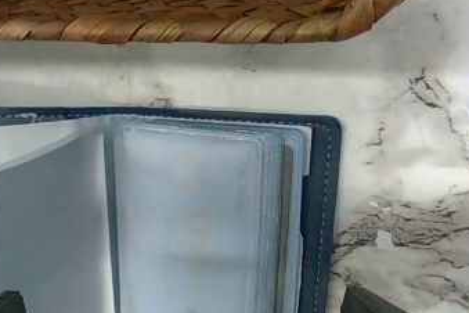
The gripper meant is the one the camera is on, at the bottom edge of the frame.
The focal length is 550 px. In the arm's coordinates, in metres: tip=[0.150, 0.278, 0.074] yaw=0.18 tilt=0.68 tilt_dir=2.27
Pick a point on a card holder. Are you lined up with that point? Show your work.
Card holder: at (54, 204)
Where the gripper would land if lowered straight down: (234, 252)
Error right in the picture ≈ -0.065 m
Error up in the picture ≈ 0.015 m
Picture right, in the arm's axes = (cos(yaw), sin(yaw)) = (cos(0.18), sin(0.18)) = (0.984, 0.179)
Picture up, in the arm's axes = (-sin(yaw), cos(yaw)) = (-0.179, 0.984)
Move = error right · picture right + error up · picture up = -0.065 · (0.984, 0.179) + 0.015 · (-0.179, 0.984) = (-0.067, 0.003) m
New position = tip + move = (0.150, 0.278) + (-0.067, 0.003) = (0.083, 0.281) m
Distance to move = √((-0.067)² + 0.003²) = 0.067 m
Lined up (within 0.02 m)? 0.067 ≥ 0.02, so no
